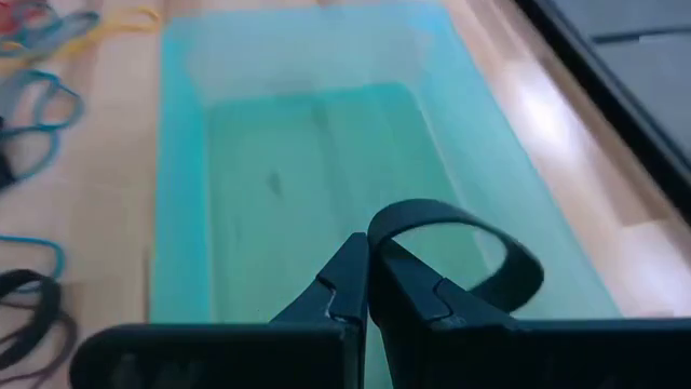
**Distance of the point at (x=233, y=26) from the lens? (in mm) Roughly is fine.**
Looks like 318 millimeters.

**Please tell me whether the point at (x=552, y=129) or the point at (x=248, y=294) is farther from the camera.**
The point at (x=552, y=129) is more distant.

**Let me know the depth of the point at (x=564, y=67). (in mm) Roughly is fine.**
The point at (x=564, y=67) sits about 320 millimeters away.

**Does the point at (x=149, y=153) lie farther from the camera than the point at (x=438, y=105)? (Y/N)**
N

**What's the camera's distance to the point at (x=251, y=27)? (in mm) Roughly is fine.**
Close to 319 millimeters.

